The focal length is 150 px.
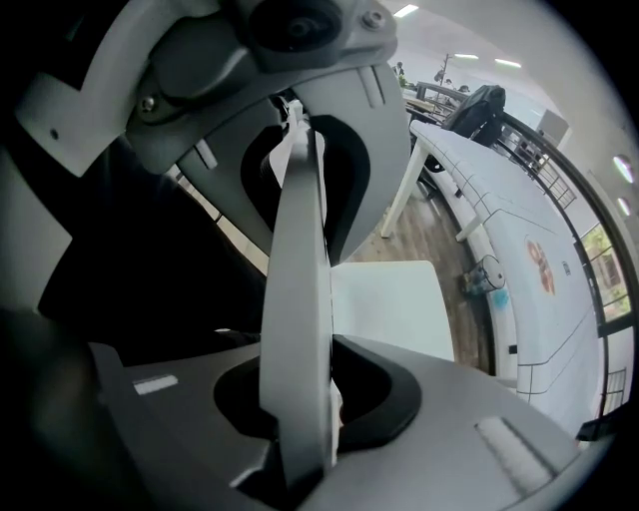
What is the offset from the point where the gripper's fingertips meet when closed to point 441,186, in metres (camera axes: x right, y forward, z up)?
(1.289, 1.136, 0.811)

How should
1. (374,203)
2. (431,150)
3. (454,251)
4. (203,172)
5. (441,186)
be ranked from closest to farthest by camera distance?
(203,172), (374,203), (431,150), (454,251), (441,186)

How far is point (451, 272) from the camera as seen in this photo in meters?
0.909

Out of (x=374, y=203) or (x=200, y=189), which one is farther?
(x=374, y=203)

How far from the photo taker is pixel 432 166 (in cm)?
100.2

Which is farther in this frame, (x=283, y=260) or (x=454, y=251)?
(x=454, y=251)

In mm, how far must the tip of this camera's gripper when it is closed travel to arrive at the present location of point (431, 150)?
631

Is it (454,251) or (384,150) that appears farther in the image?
(454,251)

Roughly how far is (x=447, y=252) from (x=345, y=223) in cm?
134.5

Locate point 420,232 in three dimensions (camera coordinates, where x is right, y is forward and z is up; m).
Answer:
(0.809, 1.070, 0.209)

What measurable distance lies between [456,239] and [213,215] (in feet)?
7.371

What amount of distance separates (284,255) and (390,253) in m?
1.070

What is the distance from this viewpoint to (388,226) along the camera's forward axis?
0.936 meters

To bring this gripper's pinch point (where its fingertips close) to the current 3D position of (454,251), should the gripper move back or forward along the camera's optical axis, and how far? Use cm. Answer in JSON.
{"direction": "forward", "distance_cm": 87.8}

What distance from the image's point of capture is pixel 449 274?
903 mm

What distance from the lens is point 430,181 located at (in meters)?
1.340

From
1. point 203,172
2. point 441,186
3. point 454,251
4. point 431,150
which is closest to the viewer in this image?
point 203,172

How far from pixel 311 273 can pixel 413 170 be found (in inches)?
30.50

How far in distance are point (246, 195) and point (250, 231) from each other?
2.1 cm

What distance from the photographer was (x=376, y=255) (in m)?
0.999

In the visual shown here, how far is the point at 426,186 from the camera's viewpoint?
1.297m

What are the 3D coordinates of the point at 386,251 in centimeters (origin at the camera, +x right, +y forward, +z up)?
(47.2, 101.0, 5.0)

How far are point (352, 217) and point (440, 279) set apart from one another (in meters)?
1.180

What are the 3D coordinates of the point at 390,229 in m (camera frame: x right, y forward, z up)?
(0.482, 0.961, 0.198)

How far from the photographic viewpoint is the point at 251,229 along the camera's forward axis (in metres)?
0.074

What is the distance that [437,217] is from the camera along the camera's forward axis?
1140mm

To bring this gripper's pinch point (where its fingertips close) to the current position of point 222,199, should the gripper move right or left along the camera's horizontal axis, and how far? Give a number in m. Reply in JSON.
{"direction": "left", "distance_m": 0.036}
